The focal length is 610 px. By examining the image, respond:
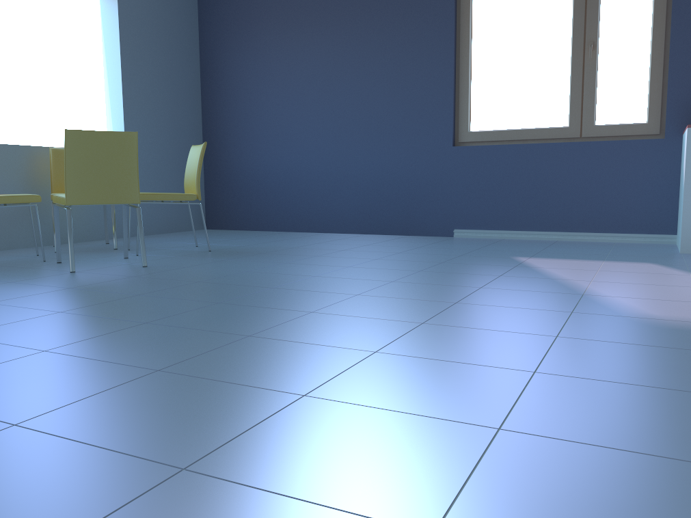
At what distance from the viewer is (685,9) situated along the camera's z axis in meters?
3.96

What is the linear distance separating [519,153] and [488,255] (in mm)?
1299

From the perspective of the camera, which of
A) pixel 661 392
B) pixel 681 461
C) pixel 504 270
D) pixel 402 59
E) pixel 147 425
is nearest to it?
pixel 681 461

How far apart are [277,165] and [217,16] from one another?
1.51m

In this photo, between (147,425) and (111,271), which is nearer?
(147,425)

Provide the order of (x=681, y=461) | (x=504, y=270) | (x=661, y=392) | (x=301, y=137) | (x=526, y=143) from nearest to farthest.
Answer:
(x=681, y=461) → (x=661, y=392) → (x=504, y=270) → (x=526, y=143) → (x=301, y=137)

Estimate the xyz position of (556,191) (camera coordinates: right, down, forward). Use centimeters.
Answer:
(155, -50, 444)

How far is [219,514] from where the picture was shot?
0.78 meters

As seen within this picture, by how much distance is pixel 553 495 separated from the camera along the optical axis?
817mm

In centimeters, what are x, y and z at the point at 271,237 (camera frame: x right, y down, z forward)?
(-60, -18, 496)

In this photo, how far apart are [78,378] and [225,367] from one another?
32 centimetres

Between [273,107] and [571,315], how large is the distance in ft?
13.4

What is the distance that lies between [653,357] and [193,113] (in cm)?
504

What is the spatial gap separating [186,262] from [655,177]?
10.4 feet

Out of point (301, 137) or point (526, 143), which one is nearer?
point (526, 143)

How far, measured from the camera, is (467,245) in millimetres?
4158

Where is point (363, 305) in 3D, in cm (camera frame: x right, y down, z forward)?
(6, 16, 212)

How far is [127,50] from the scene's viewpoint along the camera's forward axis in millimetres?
4970

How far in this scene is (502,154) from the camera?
459 cm

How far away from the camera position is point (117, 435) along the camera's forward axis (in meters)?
1.03

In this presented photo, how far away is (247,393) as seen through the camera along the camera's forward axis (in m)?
1.23

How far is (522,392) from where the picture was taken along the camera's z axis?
123 cm

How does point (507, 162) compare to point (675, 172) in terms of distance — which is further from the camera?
point (507, 162)
